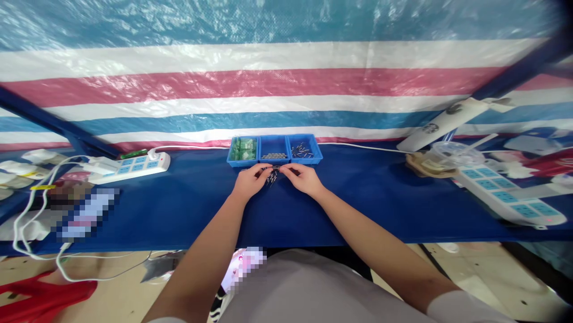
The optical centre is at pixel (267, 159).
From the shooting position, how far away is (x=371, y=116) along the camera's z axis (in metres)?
0.421

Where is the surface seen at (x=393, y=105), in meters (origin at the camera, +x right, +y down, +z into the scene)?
(0.344, -0.197, 0.386)

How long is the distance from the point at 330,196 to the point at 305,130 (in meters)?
0.308

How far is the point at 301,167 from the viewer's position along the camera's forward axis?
36.3cm

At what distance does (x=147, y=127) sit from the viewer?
0.443 m

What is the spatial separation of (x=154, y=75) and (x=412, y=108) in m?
0.664

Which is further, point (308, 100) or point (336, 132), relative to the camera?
point (336, 132)

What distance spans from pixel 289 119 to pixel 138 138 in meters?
0.555

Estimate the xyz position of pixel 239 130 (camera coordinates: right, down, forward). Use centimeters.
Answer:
(-9.9, -13.8, 50.0)

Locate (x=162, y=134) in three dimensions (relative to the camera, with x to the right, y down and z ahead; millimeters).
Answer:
(-372, -119, 497)

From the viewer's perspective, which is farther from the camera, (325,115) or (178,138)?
(178,138)

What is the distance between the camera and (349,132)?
1.638 feet

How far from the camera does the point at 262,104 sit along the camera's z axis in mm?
404

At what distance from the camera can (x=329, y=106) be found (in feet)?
1.355

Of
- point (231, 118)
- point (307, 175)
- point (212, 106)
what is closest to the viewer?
point (307, 175)

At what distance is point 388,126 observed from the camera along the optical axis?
1.476ft

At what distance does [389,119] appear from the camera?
424 mm

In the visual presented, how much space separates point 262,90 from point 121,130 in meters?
0.475

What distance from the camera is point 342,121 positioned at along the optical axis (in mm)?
456

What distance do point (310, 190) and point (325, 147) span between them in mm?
351

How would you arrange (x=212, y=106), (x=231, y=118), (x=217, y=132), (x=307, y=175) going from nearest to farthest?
(x=307, y=175), (x=212, y=106), (x=231, y=118), (x=217, y=132)

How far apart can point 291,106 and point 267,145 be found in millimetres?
187

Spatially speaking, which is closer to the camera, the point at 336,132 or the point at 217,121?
the point at 217,121
